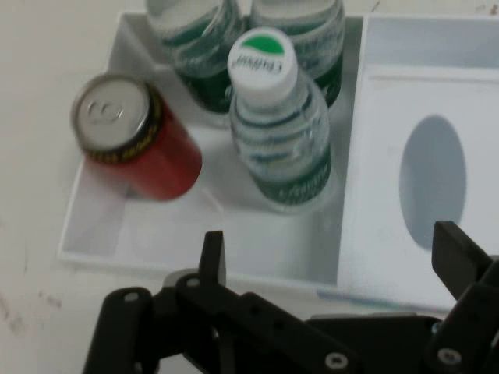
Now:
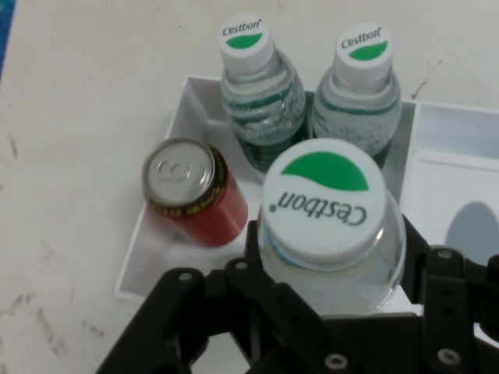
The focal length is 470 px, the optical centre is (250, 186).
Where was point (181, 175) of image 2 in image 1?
[112, 115]
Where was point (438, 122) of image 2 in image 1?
[390, 39]
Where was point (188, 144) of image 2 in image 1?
[118, 82]
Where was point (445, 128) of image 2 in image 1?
[399, 44]
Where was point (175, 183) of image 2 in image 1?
[107, 125]
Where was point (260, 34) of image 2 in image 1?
out of view
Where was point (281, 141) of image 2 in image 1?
[222, 69]
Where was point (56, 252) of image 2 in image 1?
[4, 223]
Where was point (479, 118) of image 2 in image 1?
[432, 27]
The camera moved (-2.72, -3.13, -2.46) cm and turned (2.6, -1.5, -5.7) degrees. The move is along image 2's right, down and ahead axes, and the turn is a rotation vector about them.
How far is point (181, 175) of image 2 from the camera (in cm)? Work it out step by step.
In image 1: (112, 115)
Lens distortion: small
Without the rotation = (112, 115) rotated by (-2.6, 1.5, 5.7) degrees = (133, 125)
Disparity in y = 125 − 175 = -50 px
Pixels from centre = 125 − 186 = -61 px
Depth = (focal length × move down − pixels from centre × move ahead) ÷ disparity = (470 × (-3.13) − (-61) × (-2.46)) ÷ (-50) = (-1471.1 − 150.06) ÷ (-50) = -1621.16 ÷ (-50) = 32.4 cm
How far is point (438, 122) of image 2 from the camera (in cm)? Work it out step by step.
In image 1: (390, 39)
Lens distortion: small
Without the rotation = (390, 39) rotated by (-2.6, 1.5, 5.7) degrees = (415, 76)
Disparity in y = 76 − 122 = -46 px
Pixels from centre = 76 − 186 = -110 px
Depth = (focal length × move down − pixels from centre × move ahead) ÷ disparity = (470 × (-3.13) − (-110) × (-2.46)) ÷ (-46) = (-1471.1 − 270.6) ÷ (-46) = -1741.7 ÷ (-46) = 37.9 cm
